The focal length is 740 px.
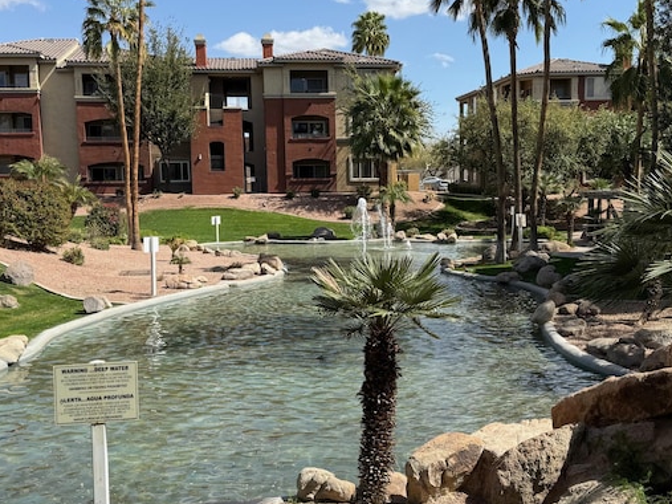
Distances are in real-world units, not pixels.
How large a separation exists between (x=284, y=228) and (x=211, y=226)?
4.92m

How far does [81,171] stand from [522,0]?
39833mm

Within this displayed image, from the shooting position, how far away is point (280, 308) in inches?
873

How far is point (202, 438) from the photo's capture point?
10792 millimetres

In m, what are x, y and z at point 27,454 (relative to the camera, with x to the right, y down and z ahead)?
(-4.23, 2.77, 10.18)

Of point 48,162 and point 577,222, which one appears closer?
point 48,162

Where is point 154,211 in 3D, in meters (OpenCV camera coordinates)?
(-13.01, -2.90, 53.20)

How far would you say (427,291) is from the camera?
24.1ft

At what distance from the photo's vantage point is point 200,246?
129 ft

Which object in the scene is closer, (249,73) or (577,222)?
(577,222)

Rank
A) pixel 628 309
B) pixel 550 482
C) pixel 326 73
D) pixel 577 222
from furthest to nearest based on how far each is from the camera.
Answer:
1. pixel 326 73
2. pixel 577 222
3. pixel 628 309
4. pixel 550 482

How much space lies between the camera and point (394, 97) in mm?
49645

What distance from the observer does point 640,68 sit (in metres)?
34.3

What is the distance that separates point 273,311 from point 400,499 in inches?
553

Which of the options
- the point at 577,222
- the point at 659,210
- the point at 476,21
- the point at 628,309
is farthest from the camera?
the point at 577,222

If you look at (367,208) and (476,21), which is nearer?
(476,21)

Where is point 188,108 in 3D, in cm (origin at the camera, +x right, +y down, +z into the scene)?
(-1138, -1114, 5749)

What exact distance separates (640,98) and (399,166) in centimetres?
3362

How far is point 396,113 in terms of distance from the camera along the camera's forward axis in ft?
165

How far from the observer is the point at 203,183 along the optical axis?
59.5 m

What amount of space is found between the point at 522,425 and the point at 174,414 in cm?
563

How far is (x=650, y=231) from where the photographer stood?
6.11 meters

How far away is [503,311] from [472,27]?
1671 cm
